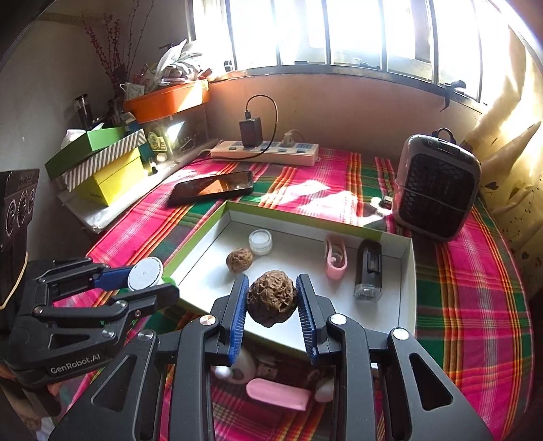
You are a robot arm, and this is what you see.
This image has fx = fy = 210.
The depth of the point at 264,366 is 6 inches.
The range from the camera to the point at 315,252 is 10 inches.
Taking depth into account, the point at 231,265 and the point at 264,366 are 4 inches apart.
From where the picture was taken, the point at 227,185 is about 14 inches away.
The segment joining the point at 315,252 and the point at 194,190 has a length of 10 inches.
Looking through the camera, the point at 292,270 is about 9 inches away.
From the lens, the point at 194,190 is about 14 inches away.
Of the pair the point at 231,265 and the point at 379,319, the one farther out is the point at 231,265.
